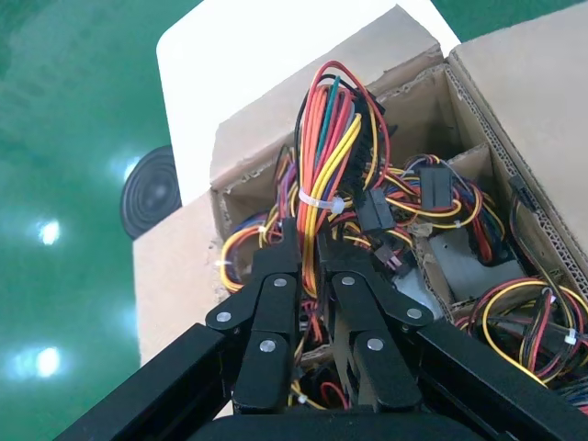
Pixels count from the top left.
> In this picture, how far from the camera is point (x=493, y=185) in centimetres?
34 centimeters
> Determine the distance from the box seen at (x=550, y=83) to point (x=139, y=138). In centimetres, please.
208 centimeters
> Is the camera closer to the box seen at (x=550, y=83) than to point (x=288, y=291)?
No
> Is the gap between the camera and point (x=535, y=298) smaller than 40 centimeters?
Yes
> State how much farther from the camera point (x=299, y=56) is than point (x=197, y=247). In centimetres, please.
39 centimeters
